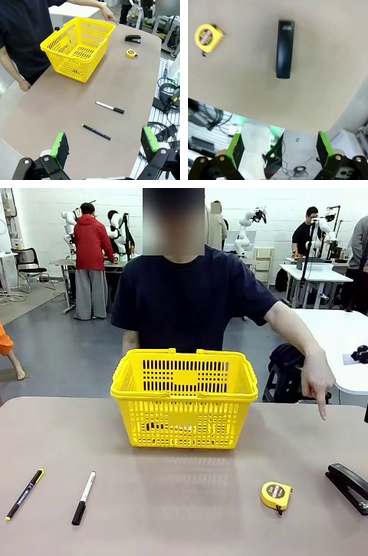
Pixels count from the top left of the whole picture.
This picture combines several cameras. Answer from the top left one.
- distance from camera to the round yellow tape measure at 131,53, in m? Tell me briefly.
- Around 0.81 m.
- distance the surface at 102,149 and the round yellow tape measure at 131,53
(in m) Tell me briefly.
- roughly 0.60 m
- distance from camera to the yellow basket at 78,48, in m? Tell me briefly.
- Around 0.84 m.
